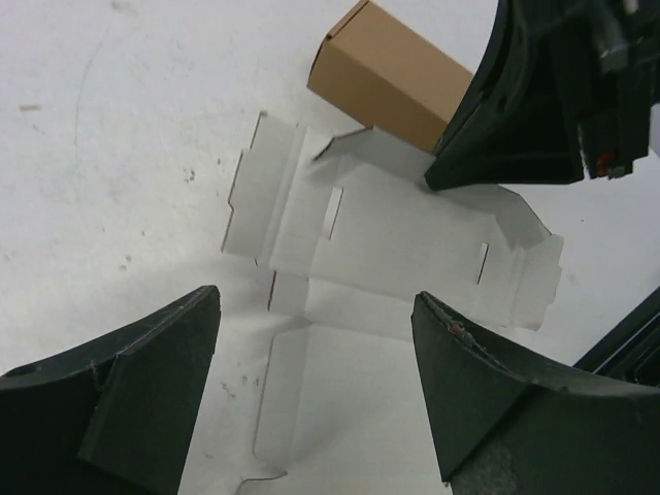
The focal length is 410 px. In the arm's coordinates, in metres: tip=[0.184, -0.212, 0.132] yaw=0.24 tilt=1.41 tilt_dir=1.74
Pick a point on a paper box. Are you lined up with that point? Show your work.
Paper box: at (333, 211)
Where the gripper would land, going straight down: (248, 368)
Gap right in the image ≈ 0.025 m
Gap up in the image ≈ 0.073 m
Image right, in the arm's axes = (cos(yaw), sin(yaw)) = (cos(0.24), sin(0.24)) = (0.971, 0.238)
Image up, in the arm's axes = (-sin(yaw), cos(yaw)) = (-0.238, 0.971)
Move = gap right × image right + gap up × image up = 0.025 × (0.971, 0.238) + 0.073 × (-0.238, 0.971) = (0.007, 0.077) m
New position = tip + move = (0.184, -0.212) + (0.007, 0.077) = (0.191, -0.135) m
Distance to move = √(0.007² + 0.077²) = 0.077 m
Lined up (within 0.02 m)? 0.077 ≥ 0.02, so no
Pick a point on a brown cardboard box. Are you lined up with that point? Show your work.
Brown cardboard box: at (376, 69)
Where the gripper would land, going straight down: (248, 368)
Gap right in the image ≈ 0.070 m
Gap up in the image ≈ 0.240 m
Image right, in the arm's axes = (cos(yaw), sin(yaw)) = (cos(0.24), sin(0.24)) = (0.971, 0.238)
Image up, in the arm's axes = (-sin(yaw), cos(yaw)) = (-0.238, 0.971)
Move = gap right × image right + gap up × image up = 0.070 × (0.971, 0.238) + 0.240 × (-0.238, 0.971) = (0.011, 0.250) m
New position = tip + move = (0.184, -0.212) + (0.011, 0.250) = (0.195, 0.038) m
Distance to move = √(0.011² + 0.250²) = 0.250 m
Lined up (within 0.02 m)? 0.250 ≥ 0.02, so no
